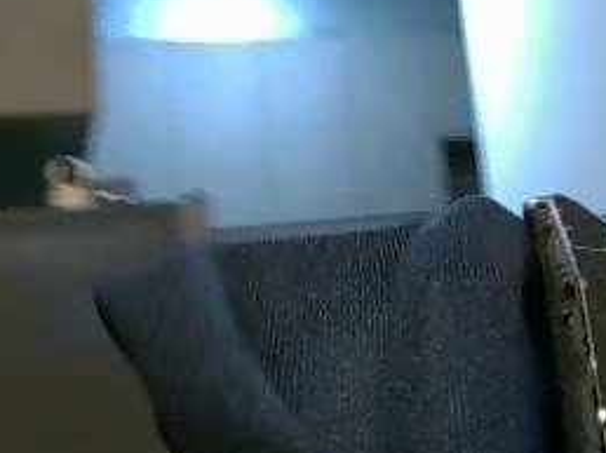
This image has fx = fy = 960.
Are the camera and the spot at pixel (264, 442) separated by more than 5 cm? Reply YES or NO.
YES
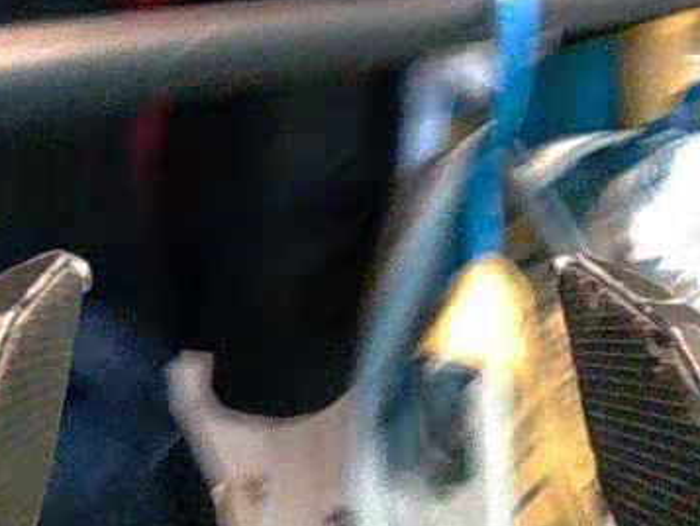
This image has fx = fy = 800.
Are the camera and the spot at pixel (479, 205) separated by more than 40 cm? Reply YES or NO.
NO
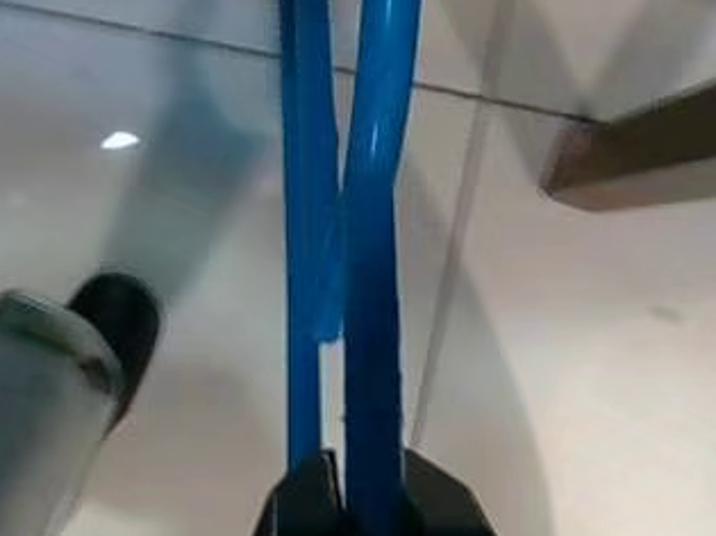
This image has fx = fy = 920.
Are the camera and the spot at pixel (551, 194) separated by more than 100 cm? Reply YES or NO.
NO
